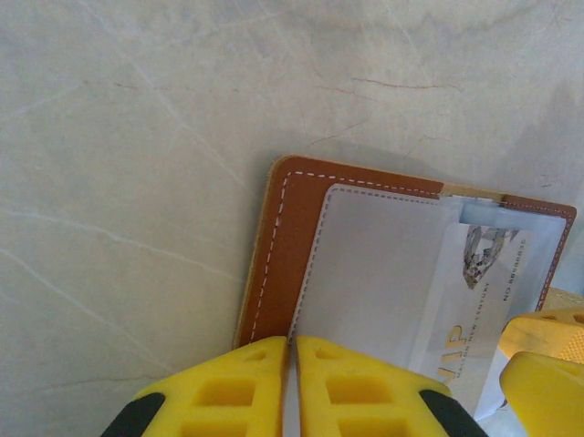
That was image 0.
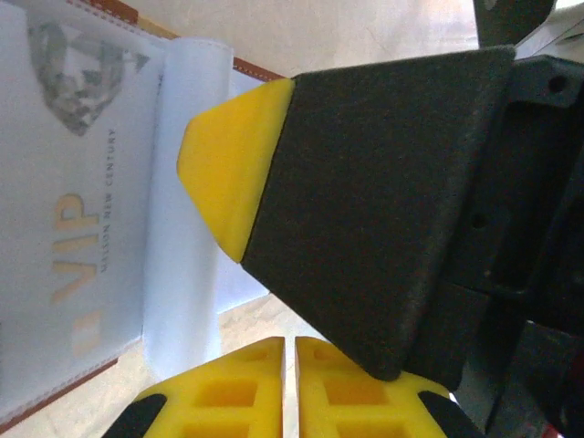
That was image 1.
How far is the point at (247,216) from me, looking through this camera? 63 millimetres
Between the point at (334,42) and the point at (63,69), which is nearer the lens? the point at (63,69)
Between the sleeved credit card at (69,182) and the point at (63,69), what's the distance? 29 millimetres
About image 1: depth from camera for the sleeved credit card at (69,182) 97 millimetres
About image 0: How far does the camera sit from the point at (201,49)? 68 millimetres
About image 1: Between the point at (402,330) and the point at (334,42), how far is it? 180 millimetres
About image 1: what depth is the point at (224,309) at 154 millimetres
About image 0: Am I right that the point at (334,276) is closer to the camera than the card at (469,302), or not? yes
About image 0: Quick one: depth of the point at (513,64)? 123 millimetres
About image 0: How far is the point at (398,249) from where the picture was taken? 105 millimetres
